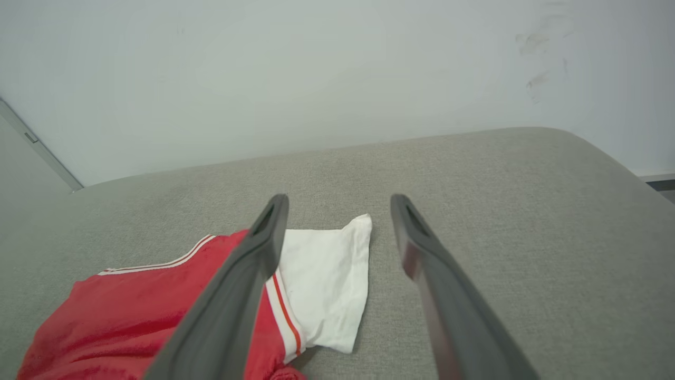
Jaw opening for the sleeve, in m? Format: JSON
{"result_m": 0.089}
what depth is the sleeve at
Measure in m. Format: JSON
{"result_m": 0.253}
